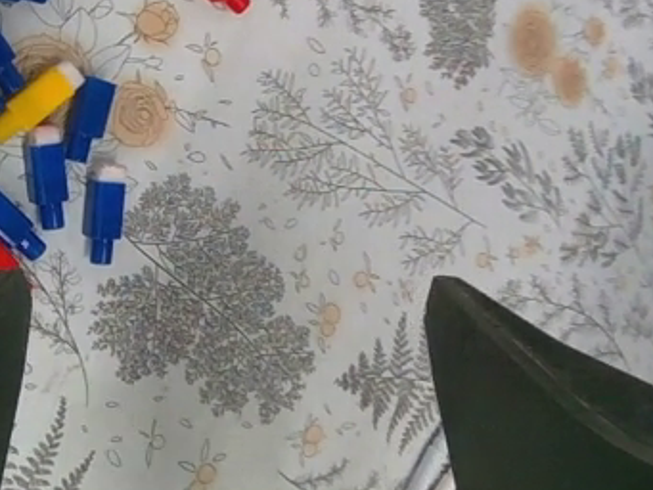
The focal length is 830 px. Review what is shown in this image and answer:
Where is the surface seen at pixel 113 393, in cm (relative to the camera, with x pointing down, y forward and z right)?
(6.2, 34.4, -9.0)

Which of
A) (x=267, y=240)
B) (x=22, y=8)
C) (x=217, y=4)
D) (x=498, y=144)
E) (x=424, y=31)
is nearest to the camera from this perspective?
(x=22, y=8)

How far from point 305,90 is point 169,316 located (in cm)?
12.2

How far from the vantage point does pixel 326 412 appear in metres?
0.42

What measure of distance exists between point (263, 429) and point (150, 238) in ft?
0.37

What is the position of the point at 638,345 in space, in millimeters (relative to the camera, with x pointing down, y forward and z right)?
(67, 583, 209)

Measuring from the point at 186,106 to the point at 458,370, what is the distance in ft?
0.79

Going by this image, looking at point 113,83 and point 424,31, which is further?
point 424,31

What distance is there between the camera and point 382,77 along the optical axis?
1.353 feet

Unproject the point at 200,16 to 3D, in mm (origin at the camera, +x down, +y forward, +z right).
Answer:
(-98, 345, -54)

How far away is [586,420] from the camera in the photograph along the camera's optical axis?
0.289 feet

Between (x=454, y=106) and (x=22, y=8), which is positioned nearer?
(x=22, y=8)

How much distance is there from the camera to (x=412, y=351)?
1.474ft

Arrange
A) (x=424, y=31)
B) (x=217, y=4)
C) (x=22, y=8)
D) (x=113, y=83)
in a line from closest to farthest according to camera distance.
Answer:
(x=22, y=8) → (x=113, y=83) → (x=217, y=4) → (x=424, y=31)

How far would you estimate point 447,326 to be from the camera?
0.14 m

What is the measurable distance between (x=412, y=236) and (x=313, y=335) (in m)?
0.08

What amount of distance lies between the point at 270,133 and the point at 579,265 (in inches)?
9.73

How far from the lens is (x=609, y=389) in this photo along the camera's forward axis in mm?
98

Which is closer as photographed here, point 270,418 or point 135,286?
point 135,286

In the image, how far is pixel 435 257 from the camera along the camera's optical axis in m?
0.45

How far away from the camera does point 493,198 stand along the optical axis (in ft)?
1.56

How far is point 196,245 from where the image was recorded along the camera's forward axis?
0.36 m

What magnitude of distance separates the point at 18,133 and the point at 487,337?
237 mm
